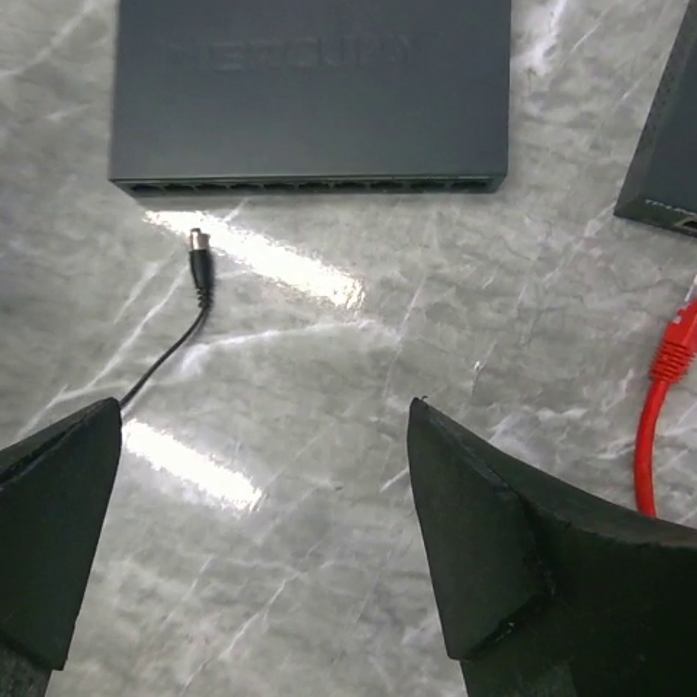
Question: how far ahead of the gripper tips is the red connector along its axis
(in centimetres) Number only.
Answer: 5.9

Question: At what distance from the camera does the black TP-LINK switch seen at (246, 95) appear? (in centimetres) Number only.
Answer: 22.8

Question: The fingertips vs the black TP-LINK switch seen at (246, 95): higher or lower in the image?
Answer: lower

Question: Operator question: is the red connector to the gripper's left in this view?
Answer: no

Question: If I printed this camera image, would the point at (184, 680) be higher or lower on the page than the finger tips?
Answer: lower

